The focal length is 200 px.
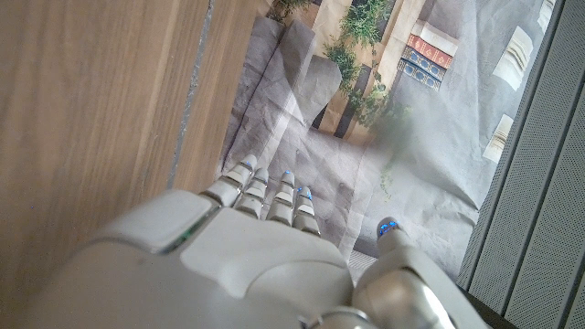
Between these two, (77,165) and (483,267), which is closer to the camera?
(77,165)

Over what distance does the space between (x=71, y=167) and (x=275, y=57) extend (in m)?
0.51

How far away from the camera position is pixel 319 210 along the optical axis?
587 mm

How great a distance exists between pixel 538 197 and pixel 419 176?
0.98 m

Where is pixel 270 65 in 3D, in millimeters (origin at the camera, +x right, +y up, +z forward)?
(-70, 267, 553)

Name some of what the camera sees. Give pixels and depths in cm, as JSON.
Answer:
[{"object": "tabletop", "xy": [91, 109], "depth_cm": 14.9}]

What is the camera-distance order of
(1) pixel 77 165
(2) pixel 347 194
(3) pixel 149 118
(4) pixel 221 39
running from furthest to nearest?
(2) pixel 347 194, (4) pixel 221 39, (3) pixel 149 118, (1) pixel 77 165

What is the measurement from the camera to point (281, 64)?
0.56m

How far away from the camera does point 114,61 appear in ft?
0.52

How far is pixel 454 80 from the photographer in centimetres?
59.1

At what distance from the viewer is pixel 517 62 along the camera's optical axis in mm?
598

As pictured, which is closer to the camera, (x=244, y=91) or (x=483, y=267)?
(x=244, y=91)

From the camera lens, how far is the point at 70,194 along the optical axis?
15.1cm

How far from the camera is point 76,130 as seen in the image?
14.2cm

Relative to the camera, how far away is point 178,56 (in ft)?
0.79

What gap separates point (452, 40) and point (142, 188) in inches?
30.99

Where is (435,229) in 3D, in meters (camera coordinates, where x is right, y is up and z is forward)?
(0.443, -0.170, 0.650)

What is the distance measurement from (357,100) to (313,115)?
12.8 centimetres
